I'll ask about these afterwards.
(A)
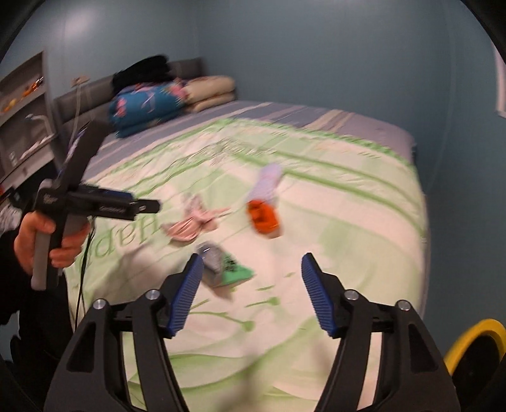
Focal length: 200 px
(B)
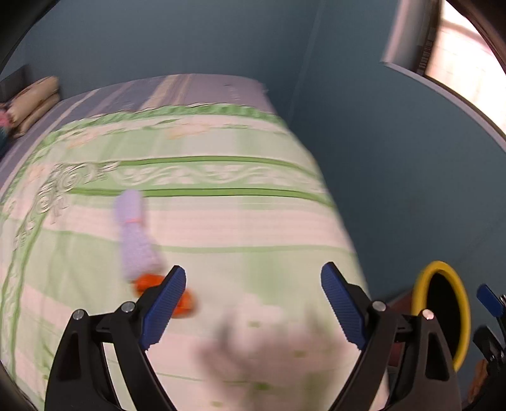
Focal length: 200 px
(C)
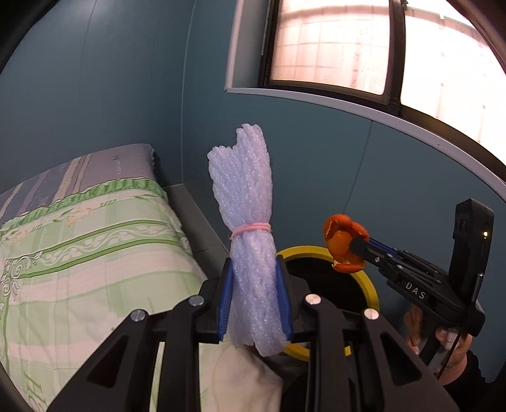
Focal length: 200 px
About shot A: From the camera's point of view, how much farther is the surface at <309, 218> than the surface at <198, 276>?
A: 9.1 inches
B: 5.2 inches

A

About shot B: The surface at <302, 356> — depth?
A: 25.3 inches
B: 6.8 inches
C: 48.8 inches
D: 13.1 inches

B

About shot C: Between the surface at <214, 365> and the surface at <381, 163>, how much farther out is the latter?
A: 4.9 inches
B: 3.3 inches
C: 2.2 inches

B

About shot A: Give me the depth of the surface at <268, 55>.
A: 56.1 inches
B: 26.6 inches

A

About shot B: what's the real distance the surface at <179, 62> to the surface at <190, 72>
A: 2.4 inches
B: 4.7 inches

B

